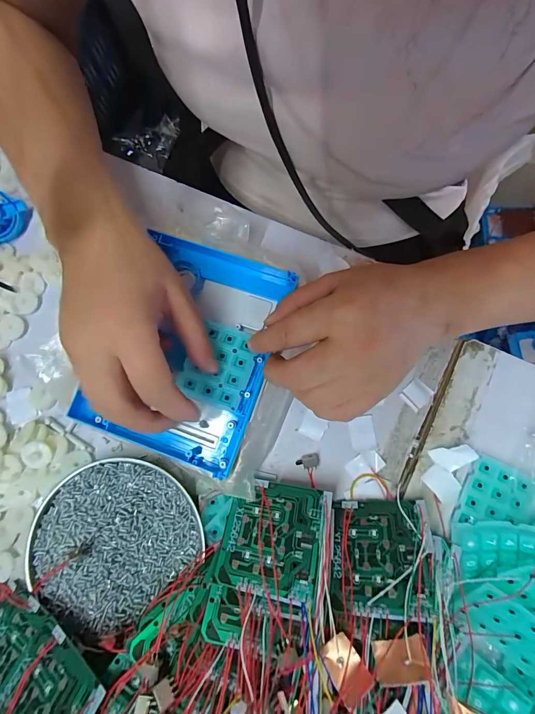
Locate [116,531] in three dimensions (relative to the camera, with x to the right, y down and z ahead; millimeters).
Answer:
(-117, 134, 255)

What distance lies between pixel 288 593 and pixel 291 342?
164 millimetres

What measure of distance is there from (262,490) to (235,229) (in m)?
0.214

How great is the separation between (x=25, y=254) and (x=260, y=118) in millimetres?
257

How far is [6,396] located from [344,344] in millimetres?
302

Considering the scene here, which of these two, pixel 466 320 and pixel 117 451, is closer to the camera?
pixel 466 320

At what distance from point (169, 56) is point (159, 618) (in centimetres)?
37.5

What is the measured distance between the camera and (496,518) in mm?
248

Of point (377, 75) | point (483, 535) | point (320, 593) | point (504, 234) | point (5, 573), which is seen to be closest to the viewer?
point (377, 75)

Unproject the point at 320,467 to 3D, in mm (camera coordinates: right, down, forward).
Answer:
(44, 92, 278)

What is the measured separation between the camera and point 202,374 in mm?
248

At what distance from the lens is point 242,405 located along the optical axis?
0.822ft

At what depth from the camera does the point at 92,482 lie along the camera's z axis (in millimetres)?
258

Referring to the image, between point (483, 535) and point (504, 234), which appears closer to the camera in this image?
point (483, 535)

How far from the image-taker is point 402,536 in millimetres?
236

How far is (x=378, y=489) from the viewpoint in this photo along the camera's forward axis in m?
0.267

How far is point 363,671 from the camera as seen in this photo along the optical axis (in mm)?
195

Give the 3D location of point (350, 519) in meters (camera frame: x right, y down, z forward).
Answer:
(0.064, 0.125, 0.255)

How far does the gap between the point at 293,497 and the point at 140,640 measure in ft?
0.442

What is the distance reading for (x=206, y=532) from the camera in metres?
0.252

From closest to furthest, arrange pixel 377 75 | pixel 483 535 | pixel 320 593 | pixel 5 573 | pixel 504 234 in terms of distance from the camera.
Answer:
pixel 377 75 → pixel 320 593 → pixel 483 535 → pixel 5 573 → pixel 504 234

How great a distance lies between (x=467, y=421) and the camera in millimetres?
266

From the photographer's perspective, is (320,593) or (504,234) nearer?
(320,593)
